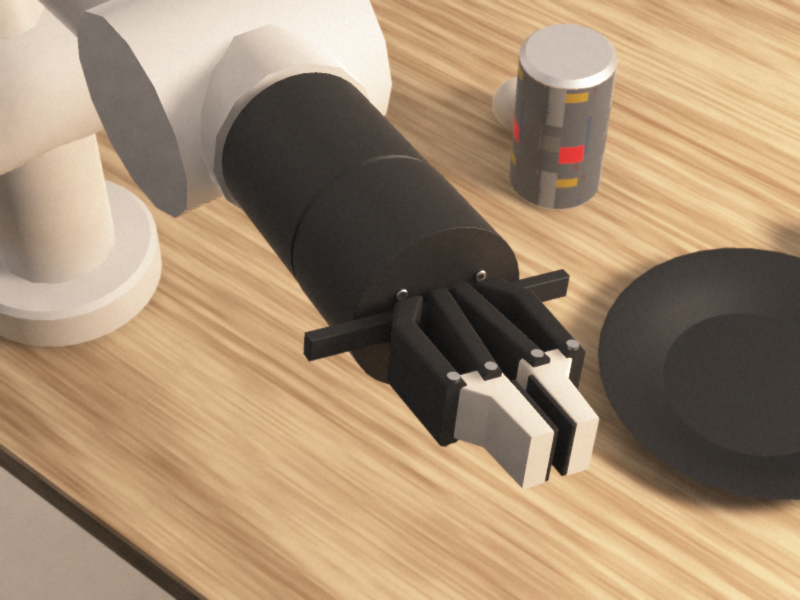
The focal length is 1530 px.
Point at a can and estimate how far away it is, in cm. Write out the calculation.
Position in the image: (561, 115)
Endpoints: (546, 208), (573, 24)
Size in pixels = √((573 − 546)² + (208 − 24)²) = 186 px
Physical size ≈ 13.2 cm
Depth = focal length × physical size / size in pixels = 1530 × 13.2 / 186 = 108.6 cm
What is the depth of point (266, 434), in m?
0.965
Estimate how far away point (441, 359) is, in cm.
53.5
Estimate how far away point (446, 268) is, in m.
0.572
